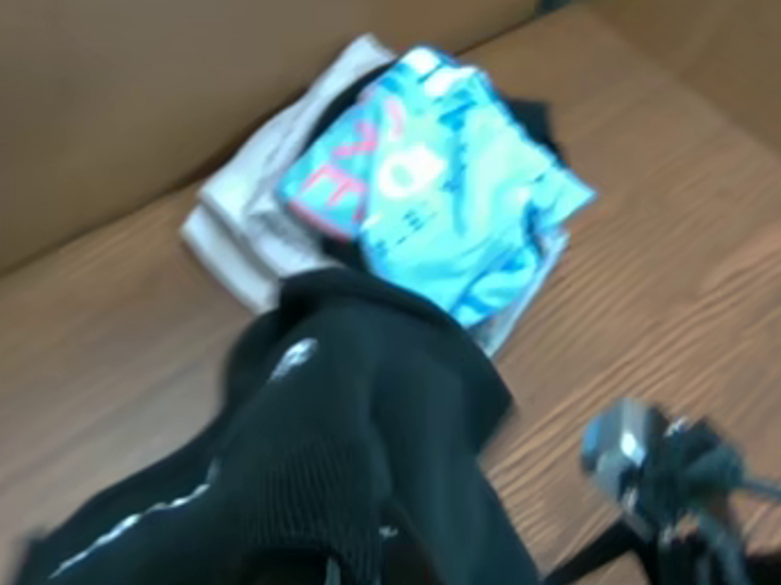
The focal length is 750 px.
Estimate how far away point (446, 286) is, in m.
0.552
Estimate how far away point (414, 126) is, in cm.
58.7
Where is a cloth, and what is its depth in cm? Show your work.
Pixel: (425, 181)
Edges: (350, 107), (534, 285)
Size in the image = √((534 − 350)² + (285 − 107)²) = 256 px
Physical size ≈ 20.4 cm
Distance from the camera = focal length × physical size / size in the image = 750 × 20.4 / 256 = 59.8 cm
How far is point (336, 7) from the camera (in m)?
0.663
